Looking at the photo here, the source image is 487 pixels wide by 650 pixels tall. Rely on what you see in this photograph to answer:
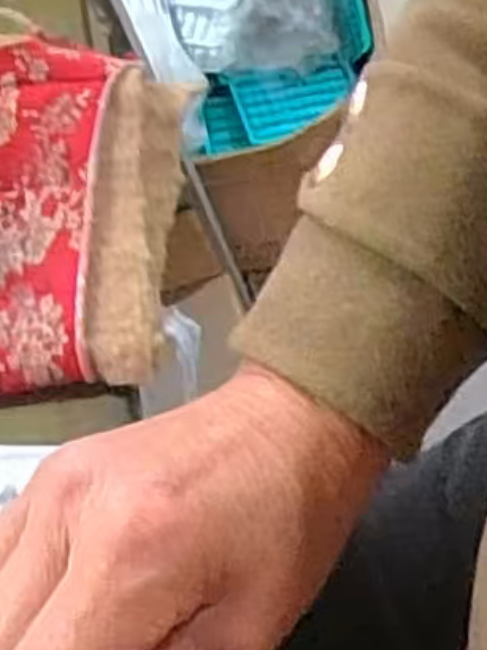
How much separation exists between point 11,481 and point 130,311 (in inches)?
3.02

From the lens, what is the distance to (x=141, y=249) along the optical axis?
405mm

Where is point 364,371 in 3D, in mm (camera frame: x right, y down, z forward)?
(33, 13, 275)

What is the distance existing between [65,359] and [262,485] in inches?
6.08

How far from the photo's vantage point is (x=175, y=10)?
101.2 cm

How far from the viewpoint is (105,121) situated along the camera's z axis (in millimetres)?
431

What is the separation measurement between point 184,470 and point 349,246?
0.081m

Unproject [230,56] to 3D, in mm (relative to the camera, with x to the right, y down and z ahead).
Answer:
(-12, -261, 964)

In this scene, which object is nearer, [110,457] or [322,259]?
[110,457]

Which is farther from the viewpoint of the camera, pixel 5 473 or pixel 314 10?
pixel 314 10

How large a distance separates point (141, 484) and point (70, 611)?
0.032m

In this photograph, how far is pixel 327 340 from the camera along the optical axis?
0.280 m

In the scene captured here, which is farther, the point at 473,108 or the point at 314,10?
the point at 314,10

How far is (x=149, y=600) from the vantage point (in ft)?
0.755

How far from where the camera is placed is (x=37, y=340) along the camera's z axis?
0.396 metres

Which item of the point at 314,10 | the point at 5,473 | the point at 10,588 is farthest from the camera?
the point at 314,10

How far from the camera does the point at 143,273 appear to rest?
0.399 m

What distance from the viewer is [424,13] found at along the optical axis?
0.308 meters

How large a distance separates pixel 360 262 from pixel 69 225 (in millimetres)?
170

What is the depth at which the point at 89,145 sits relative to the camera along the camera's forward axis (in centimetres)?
42.7

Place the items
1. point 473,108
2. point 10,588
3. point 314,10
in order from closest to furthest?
point 10,588, point 473,108, point 314,10

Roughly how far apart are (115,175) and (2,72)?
73 millimetres

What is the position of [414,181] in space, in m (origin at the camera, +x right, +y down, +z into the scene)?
(0.048, -0.040, 0.277)
